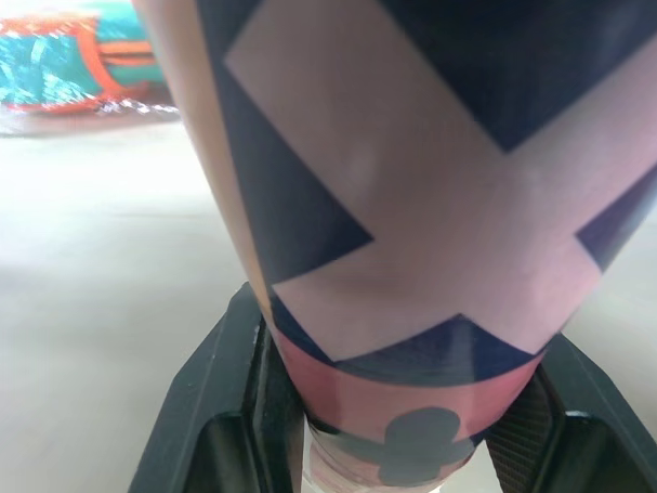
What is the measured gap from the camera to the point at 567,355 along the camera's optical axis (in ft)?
0.214

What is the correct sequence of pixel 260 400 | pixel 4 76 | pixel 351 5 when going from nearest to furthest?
pixel 351 5, pixel 260 400, pixel 4 76

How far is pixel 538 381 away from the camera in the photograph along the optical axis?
0.062 m

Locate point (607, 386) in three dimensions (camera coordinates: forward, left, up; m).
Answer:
(0.061, -0.041, -0.021)

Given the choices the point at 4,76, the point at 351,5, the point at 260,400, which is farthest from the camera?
the point at 4,76

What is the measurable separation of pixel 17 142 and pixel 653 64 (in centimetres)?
41.9

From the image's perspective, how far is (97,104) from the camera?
14.22 inches

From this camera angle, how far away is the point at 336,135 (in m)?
0.038

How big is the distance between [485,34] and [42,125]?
417 mm

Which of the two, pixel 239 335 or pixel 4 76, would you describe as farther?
pixel 4 76

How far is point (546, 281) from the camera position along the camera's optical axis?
0.047m

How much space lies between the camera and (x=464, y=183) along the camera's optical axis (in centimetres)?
3.8

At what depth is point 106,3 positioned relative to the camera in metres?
0.348

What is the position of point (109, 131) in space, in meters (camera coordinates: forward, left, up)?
(0.353, 0.182, 0.095)

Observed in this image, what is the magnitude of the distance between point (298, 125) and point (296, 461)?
5.0 centimetres

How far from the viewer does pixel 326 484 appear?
4.03 inches

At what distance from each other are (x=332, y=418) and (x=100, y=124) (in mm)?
380

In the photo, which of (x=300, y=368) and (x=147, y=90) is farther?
(x=147, y=90)

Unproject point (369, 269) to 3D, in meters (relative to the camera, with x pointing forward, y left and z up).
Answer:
(0.046, -0.004, -0.002)

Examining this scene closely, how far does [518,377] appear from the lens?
60mm
